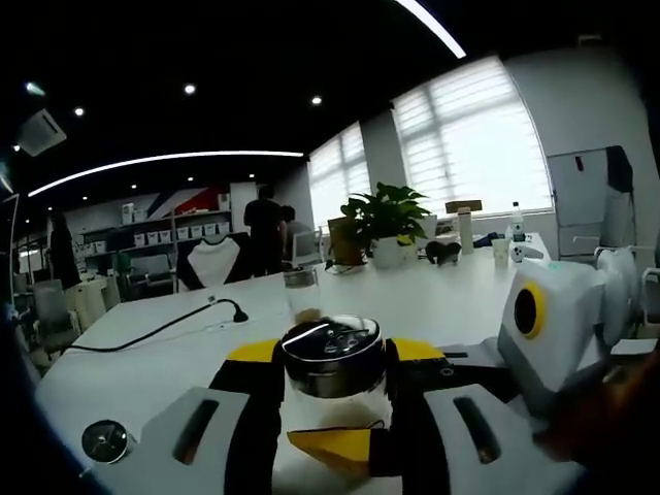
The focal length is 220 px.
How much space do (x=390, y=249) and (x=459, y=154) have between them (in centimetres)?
187.8

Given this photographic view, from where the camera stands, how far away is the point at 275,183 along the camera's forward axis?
527.7 cm

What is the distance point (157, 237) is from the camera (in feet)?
11.49

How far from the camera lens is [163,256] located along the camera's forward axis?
10.965 feet

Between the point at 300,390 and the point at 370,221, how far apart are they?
862 mm

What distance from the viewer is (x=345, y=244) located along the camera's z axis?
3.494ft

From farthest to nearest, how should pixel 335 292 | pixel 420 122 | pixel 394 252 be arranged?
pixel 420 122, pixel 394 252, pixel 335 292

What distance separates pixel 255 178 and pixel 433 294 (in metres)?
5.42

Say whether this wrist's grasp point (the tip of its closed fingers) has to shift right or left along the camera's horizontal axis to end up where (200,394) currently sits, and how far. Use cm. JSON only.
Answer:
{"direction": "left", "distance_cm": 4.9}

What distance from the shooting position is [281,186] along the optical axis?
208.42 inches

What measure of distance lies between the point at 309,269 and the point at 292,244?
2286 millimetres

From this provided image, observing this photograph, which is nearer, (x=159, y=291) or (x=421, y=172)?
(x=421, y=172)

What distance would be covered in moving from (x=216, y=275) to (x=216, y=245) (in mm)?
174

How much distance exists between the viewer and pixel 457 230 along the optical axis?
1.63m

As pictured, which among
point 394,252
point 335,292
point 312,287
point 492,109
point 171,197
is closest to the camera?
point 312,287

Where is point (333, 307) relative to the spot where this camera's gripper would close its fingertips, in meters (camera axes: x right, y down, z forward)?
(-0.005, 0.097, 0.376)

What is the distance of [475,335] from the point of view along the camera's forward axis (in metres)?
0.26

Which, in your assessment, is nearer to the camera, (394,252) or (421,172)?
(394,252)

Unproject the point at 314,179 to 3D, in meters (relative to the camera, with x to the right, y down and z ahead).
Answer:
(-0.464, -1.324, 4.242)

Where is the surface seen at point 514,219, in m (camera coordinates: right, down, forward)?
(0.833, -0.124, 0.765)

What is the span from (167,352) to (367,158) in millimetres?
3195

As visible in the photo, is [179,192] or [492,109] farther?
[179,192]

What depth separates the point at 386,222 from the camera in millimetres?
886

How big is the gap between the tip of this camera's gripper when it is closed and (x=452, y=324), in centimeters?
28.2

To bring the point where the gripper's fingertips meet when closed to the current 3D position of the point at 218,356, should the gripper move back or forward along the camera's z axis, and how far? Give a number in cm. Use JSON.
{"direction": "forward", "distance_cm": 16.3}

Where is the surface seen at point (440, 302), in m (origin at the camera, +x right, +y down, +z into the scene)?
(0.222, 0.122, 0.415)

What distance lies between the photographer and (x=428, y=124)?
7.102ft
